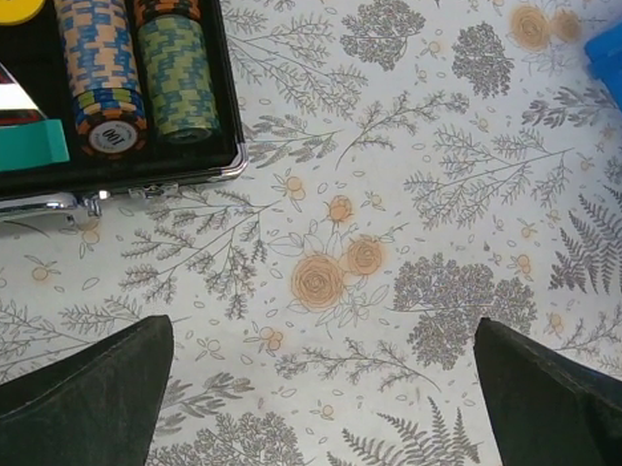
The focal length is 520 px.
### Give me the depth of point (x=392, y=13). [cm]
41.3

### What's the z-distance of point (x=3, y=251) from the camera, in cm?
32.1

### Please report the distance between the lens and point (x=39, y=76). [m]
0.322

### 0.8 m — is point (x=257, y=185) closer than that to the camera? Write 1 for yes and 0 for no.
1

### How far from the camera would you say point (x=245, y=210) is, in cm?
36.5

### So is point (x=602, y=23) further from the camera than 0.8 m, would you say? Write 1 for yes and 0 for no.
0

